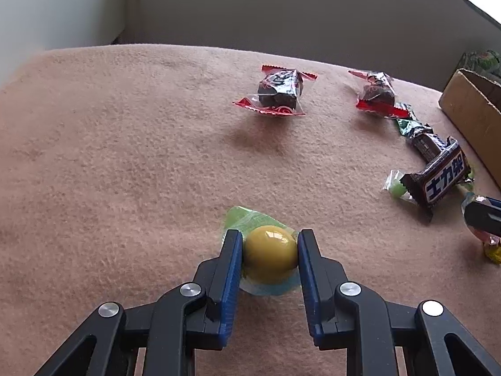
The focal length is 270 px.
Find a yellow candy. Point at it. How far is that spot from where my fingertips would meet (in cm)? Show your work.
Where the fingertips would meet: pixel (269, 239), depth ≈ 13.1 cm
Yellow candy: pixel (269, 245), depth ≈ 11.0 cm
Ahead = object depth − fingertip depth = 11.0 − 13.1 = -2.1 cm
Right of the fingertips ≈ 0.0 cm
Down from the fingertips ≈ -0.2 cm
Straight-line distance = √(ahead² + right² + down²) = √((-2.1)² + 0.0² + (-0.2)²) = 2.1 cm
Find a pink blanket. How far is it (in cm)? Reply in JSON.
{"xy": [93, 183], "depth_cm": 15.1}
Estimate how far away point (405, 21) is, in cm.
67.8
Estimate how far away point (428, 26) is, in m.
0.687
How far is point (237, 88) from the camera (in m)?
0.248
